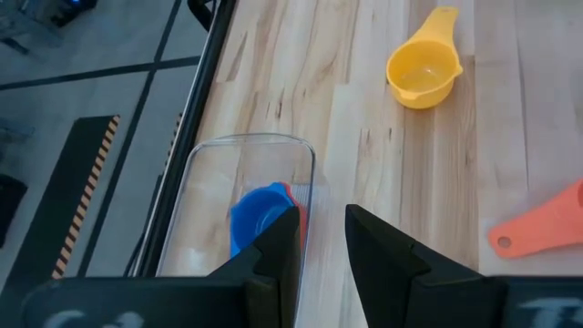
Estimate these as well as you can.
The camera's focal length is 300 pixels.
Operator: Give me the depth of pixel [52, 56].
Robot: 272.8 cm
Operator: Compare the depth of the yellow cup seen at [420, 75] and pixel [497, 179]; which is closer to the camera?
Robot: pixel [497, 179]
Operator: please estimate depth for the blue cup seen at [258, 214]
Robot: 35.6 cm
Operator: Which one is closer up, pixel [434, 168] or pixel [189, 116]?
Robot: pixel [434, 168]
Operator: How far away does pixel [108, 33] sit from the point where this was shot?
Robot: 248.7 cm
